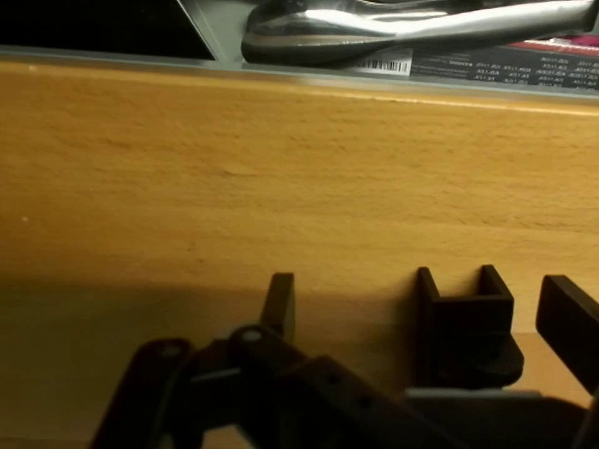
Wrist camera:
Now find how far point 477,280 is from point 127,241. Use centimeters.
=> roughly 17.0cm
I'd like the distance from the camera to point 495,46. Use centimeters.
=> roughly 29.3cm
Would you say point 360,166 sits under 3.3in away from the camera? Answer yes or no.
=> no
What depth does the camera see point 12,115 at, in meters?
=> roughly 0.205m
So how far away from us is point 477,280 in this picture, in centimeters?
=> roughly 21.9cm
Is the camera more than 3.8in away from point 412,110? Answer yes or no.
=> yes
